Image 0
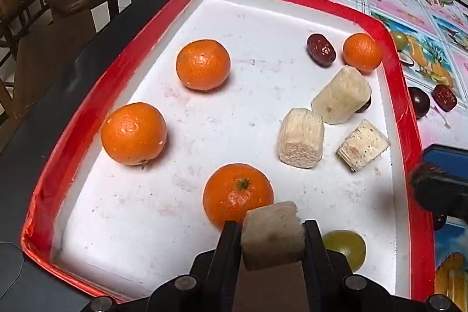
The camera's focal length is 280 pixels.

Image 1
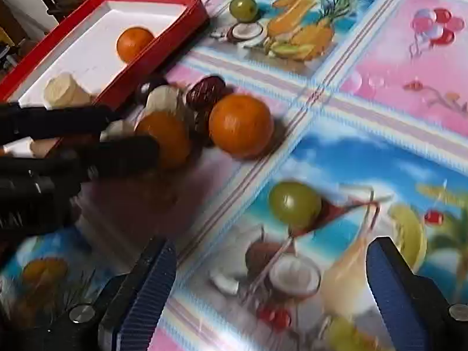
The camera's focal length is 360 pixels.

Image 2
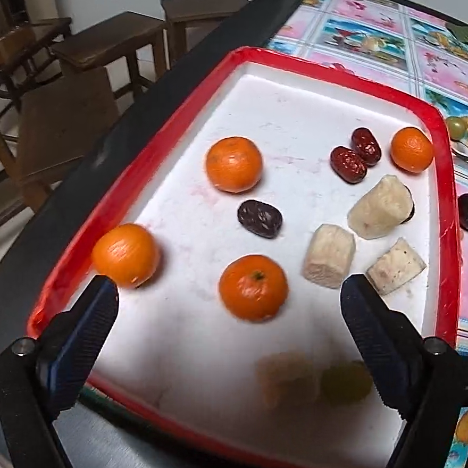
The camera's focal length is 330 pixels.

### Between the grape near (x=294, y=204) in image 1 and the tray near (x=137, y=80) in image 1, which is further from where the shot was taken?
The tray sits farther back.

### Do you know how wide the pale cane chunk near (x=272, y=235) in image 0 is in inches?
Best guess: 1.0 in.

